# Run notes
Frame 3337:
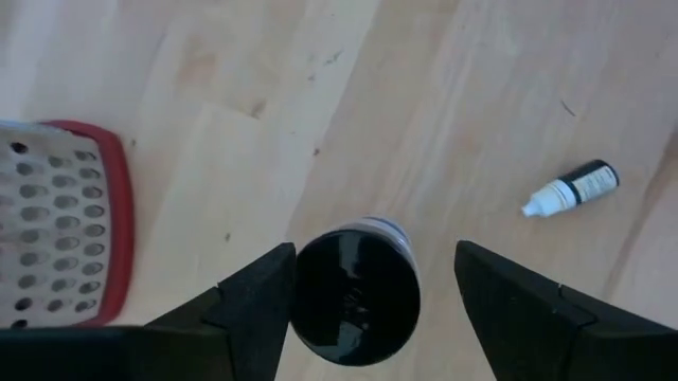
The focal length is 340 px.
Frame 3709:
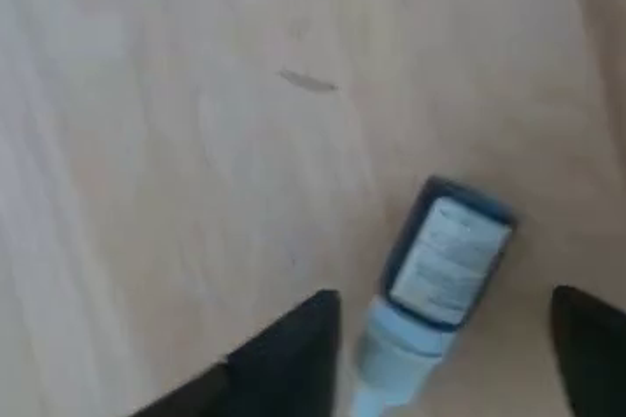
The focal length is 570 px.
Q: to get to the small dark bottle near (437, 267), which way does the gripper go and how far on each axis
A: You'd move 0.2 cm left, 1.2 cm up and 0.7 cm back.
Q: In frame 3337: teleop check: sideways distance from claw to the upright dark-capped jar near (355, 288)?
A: 0.6 cm left.
